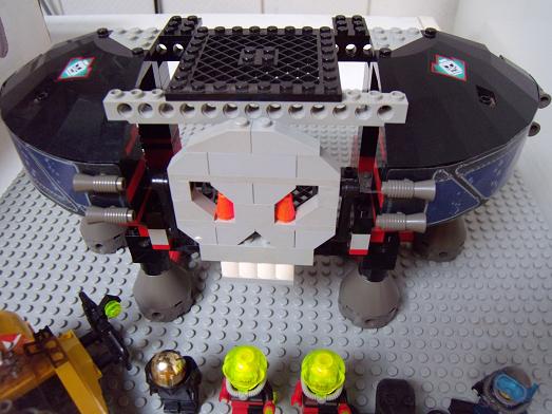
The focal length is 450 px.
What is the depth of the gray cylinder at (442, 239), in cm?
27.0
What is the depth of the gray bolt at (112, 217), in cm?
17.5
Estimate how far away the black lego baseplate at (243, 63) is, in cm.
18.4
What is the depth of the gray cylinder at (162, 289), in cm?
24.5
